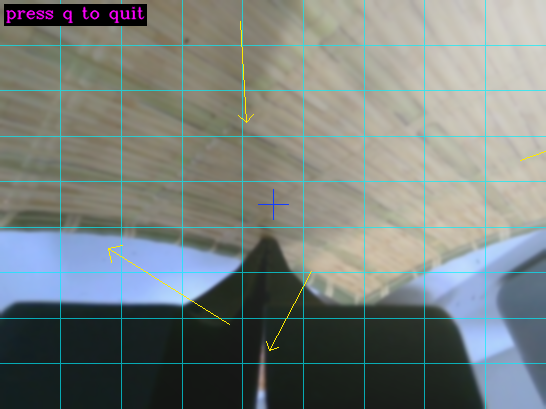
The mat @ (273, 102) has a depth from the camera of 10 centimeters.
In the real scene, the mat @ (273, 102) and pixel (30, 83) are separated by 6 centimeters, point to point.
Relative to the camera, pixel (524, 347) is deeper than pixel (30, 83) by 16 centimeters.
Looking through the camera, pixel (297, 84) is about 9 centimeters away.
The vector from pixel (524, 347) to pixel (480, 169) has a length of 18 centimeters.
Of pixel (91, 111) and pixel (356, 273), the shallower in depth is pixel (91, 111).
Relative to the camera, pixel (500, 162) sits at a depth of 13 centimeters.
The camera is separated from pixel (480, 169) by 13 centimeters.
